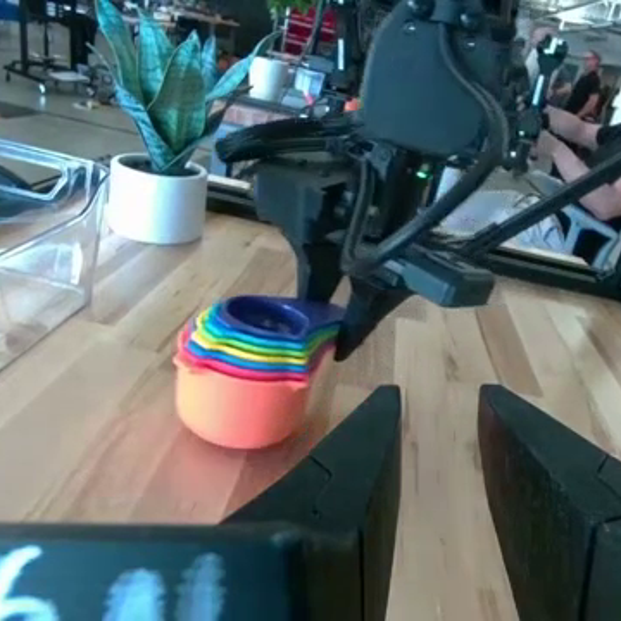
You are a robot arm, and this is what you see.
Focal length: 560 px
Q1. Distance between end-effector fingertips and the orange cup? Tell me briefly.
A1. Looks like 22.8 cm.

